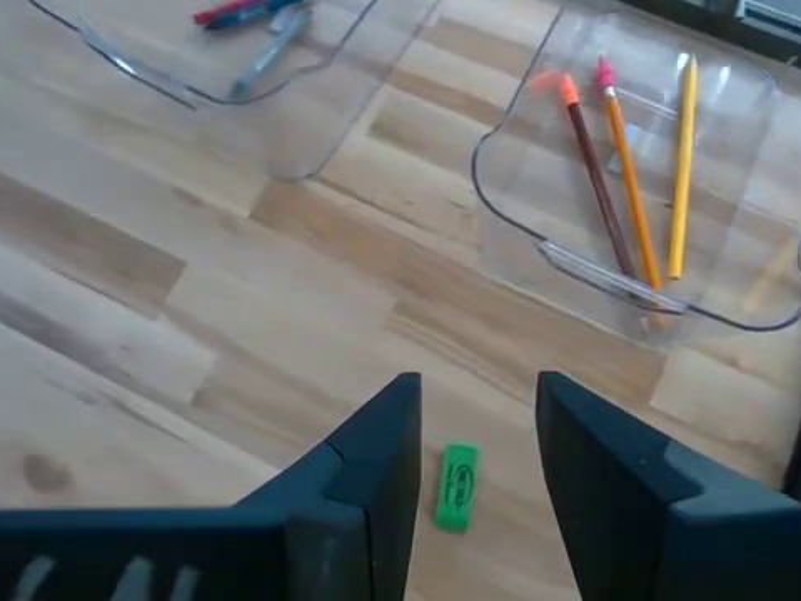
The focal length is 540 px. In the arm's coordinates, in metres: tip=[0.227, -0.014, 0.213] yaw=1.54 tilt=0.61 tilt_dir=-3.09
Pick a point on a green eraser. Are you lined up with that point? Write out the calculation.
Green eraser: pixel (458, 486)
Going straight down, the gripper lands at: (473, 426)
Error right in the image ≈ -0.009 m
Error up in the image ≈ -0.034 m
Image right, in the arm's axes = (cos(yaw), sin(yaw)) = (cos(1.54), sin(1.54)) = (0.031, 1.000)
Image up, in the arm's axes = (-sin(yaw), cos(yaw)) = (-1.000, 0.031)
Move = error right × image right + error up × image up = -0.009 × (0.031, 1.000) + (-0.034) × (-1.000, 0.031) = (0.034, -0.010) m
New position = tip + move = (0.227, -0.014) + (0.034, -0.010) = (0.261, -0.024) m
Length of the move = √(0.034² + (-0.010)²) = 0.035 m
Lined up (within 0.02 m)? 0.035 ≥ 0.02, so no
